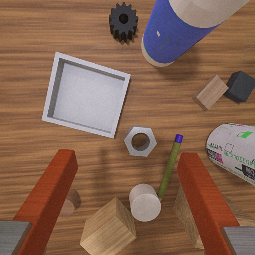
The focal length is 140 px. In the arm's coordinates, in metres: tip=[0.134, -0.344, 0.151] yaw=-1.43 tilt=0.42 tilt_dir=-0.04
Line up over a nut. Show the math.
Nut: at (144, 148)
Spot straight below the gripper: (122, 133)
Offset right in the picture ≈ 0.031 m
Offset up in the picture ≈ -0.018 m
Picture right, in the arm's axes = (cos(yaw), sin(yaw)) = (cos(-1.43), sin(-1.43)) = (0.140, -0.990)
Picture up, in the arm's axes = (-sin(yaw), cos(yaw)) = (0.990, 0.140)
Move = offset right * picture right + offset up * picture up = 0.031 * (0.140, -0.990) + (-0.018) * (0.990, 0.140) = (-0.013, -0.033) m
New position = tip + move = (0.134, -0.344) + (-0.013, -0.033) = (0.121, -0.377) m
Distance to move = sqrt((-0.013)^2 + (-0.033)^2) = 0.035 m
Lined up before the move (within 0.02 m)? 0.035 >= 0.02, so no
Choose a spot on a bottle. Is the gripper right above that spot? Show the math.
Bottle: at (182, 26)
Spot straight below the gripper: (122, 133)
Offset right in the picture ≈ 0.039 m
Offset up in the picture ≈ 0.096 m
Picture right, in the arm's axes = (cos(yaw), sin(yaw)) = (cos(-1.43), sin(-1.43)) = (0.140, -0.990)
Picture up, in the arm's axes = (-sin(yaw), cos(yaw)) = (0.990, 0.140)
Move = offset right * picture right + offset up * picture up = 0.039 * (0.140, -0.990) + 0.096 * (0.990, 0.140) = (0.101, -0.025) m
New position = tip + move = (0.134, -0.344) + (0.101, -0.025) = (0.235, -0.369) m
Distance to move = sqrt(0.101^2 + (-0.025)^2) = 0.104 m
Lined up (within 0.02 m)? 0.104 >= 0.02, so no
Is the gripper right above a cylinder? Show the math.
Cylinder: at (69, 204)
Spot straight below the gripper: (122, 133)
Offset right in the picture ≈ -0.067 m
Offset up in the picture ≈ -0.090 m
Picture right, in the arm's axes = (cos(yaw), sin(yaw)) = (cos(-1.43), sin(-1.43)) = (0.140, -0.990)
Picture up, in the arm's axes = (-sin(yaw), cos(yaw)) = (0.990, 0.140)
Move = offset right * picture right + offset up * picture up = -0.067 * (0.140, -0.990) + (-0.090) * (0.990, 0.140) = (-0.098, 0.054) m
New position = tip + move = (0.134, -0.344) + (-0.098, 0.054) = (0.036, -0.290) m
Distance to move = sqrt((-0.098)^2 + 0.054^2) = 0.112 m
Lined up (within 0.02 m)? 0.112 >= 0.02, so no
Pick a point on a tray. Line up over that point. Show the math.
Tray: at (84, 95)
Spot straight below the gripper: (122, 133)
Offset right in the picture ≈ -0.050 m
Offset up in the picture ≈ 0.051 m
Picture right, in the arm's axes = (cos(yaw), sin(yaw)) = (cos(-1.43), sin(-1.43)) = (0.140, -0.990)
Picture up, in the arm's axes = (-sin(yaw), cos(yaw)) = (0.990, 0.140)
Move = offset right * picture right + offset up * picture up = -0.050 * (0.140, -0.990) + 0.051 * (0.990, 0.140) = (0.043, 0.057) m
New position = tip + move = (0.134, -0.344) + (0.043, 0.057) = (0.177, -0.287) m
Distance to move = sqrt(0.043^2 + 0.057^2) = 0.071 m
Lined up before the move (within 0.02 m)? 0.071 >= 0.02, so no
